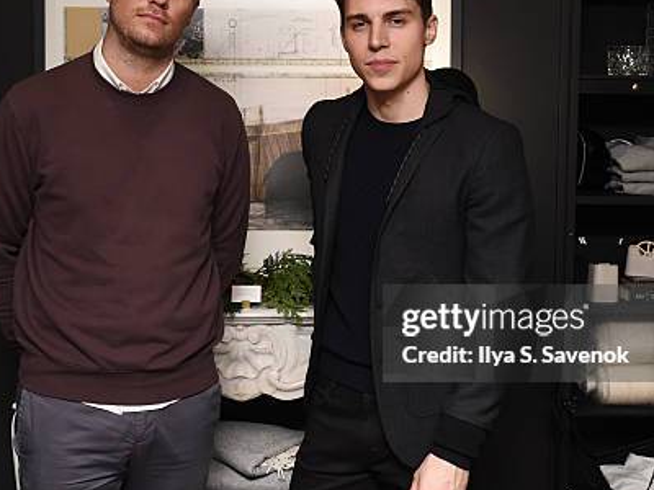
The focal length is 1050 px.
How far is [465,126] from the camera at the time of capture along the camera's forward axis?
197 cm

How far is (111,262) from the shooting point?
6.99 feet

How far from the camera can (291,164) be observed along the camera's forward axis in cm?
316

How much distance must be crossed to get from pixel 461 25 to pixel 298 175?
0.66 metres

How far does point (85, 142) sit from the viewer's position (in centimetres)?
217

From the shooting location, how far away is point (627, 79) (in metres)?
3.09

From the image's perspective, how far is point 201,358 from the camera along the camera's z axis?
7.47 feet

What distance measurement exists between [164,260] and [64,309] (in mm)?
227

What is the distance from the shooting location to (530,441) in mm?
3187

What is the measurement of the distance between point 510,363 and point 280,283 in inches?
27.9

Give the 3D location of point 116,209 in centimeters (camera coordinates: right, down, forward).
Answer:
(-43, -7, 215)

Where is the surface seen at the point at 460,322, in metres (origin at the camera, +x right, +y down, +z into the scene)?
(0.25, 0.14, 1.97)

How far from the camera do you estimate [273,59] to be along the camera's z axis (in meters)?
3.11

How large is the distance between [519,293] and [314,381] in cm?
46

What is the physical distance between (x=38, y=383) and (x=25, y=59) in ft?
3.81

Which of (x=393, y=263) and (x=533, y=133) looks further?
(x=533, y=133)

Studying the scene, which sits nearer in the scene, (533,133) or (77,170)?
(77,170)

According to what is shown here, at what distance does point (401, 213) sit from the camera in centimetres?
195

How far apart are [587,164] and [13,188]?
5.77 feet

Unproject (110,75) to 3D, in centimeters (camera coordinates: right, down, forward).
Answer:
(-46, -36, 221)

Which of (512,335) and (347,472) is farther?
(512,335)
